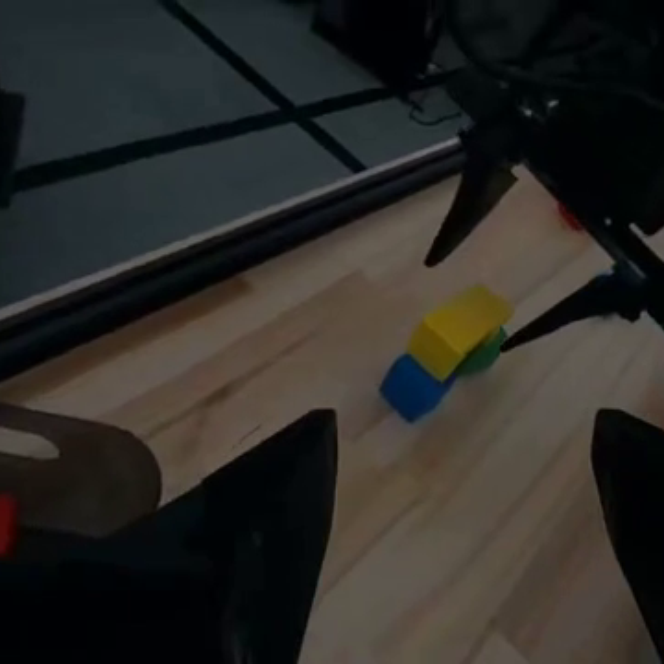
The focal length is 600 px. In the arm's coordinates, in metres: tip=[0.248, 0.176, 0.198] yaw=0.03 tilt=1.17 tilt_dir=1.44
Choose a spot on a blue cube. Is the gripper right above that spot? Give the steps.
Blue cube: pixel (414, 390)
Going straight down, the gripper lands: below the picture
Gap right in the picture ≈ 0.049 m
Gap up in the picture ≈ 0.161 m
Picture right, in the arm's axes = (cos(yaw), sin(yaw)) = (cos(0.03), sin(0.03)) = (1.000, 0.030)
Picture up, in the arm's axes = (-sin(yaw), cos(yaw)) = (-0.030, 1.000)
Move = gap right · picture right + gap up · picture up = 0.049 · (1.000, 0.030) + 0.161 · (-0.030, 1.000) = (0.044, 0.162) m
New position = tip + move = (0.248, 0.176) + (0.044, 0.162) = (0.292, 0.338) m
Length of the move = √(0.044² + 0.162²) = 0.168 m
Lined up (within 0.02 m)? 0.168 ≥ 0.02, so no
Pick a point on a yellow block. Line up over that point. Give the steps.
Yellow block: pixel (458, 325)
Going straight down, the gripper lands: below the picture
Gap right in the picture ≈ 0.061 m
Gap up in the picture ≈ 0.181 m
Picture right, in the arm's axes = (cos(yaw), sin(yaw)) = (cos(0.03), sin(0.03)) = (1.000, 0.030)
Picture up, in the arm's axes = (-sin(yaw), cos(yaw)) = (-0.030, 1.000)
Move = gap right · picture right + gap up · picture up = 0.061 · (1.000, 0.030) + 0.181 · (-0.030, 1.000) = (0.056, 0.183) m
New position = tip + move = (0.248, 0.176) + (0.056, 0.183) = (0.304, 0.359) m
Length of the move = √(0.056² + 0.183²) = 0.191 m
Lined up to begin with (within 0.02 m)? 0.191 ≥ 0.02, so no
